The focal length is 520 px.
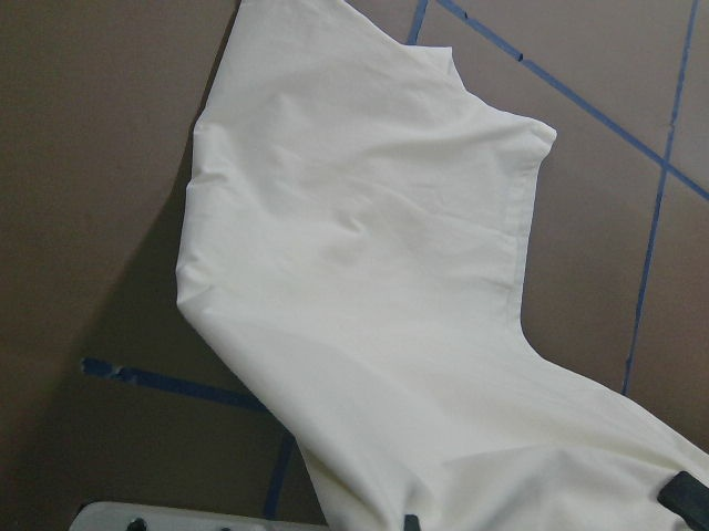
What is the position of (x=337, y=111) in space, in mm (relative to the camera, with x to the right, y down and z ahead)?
(-15, -129, 421)

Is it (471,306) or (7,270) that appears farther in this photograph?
(471,306)

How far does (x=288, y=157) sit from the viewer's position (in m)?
0.40

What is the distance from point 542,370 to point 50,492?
41.1 centimetres

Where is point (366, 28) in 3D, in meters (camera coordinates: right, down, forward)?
(0.009, -0.204, 0.436)

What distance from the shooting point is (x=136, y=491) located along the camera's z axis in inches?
13.54

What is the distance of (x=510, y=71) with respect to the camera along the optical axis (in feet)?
1.70

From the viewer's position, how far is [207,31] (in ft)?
1.23

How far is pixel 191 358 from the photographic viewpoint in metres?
0.36

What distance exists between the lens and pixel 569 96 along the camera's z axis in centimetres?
56.2

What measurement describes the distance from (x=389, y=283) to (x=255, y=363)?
0.16 m

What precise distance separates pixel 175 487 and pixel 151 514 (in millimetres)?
25

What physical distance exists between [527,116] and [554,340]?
234mm

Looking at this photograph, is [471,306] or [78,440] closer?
[78,440]

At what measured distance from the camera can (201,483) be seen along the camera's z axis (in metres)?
0.36

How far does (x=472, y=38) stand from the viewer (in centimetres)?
49.6

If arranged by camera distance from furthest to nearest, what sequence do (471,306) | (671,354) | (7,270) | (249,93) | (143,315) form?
1. (671,354)
2. (471,306)
3. (249,93)
4. (143,315)
5. (7,270)

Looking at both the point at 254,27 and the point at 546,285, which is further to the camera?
the point at 546,285

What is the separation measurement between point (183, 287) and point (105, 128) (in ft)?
0.39

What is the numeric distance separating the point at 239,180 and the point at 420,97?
0.19 meters

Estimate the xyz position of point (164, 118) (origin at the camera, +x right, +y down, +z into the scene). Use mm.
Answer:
(-133, -105, 360)

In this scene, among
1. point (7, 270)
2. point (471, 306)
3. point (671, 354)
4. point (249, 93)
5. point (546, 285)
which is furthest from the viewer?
point (671, 354)

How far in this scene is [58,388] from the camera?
32.4 centimetres
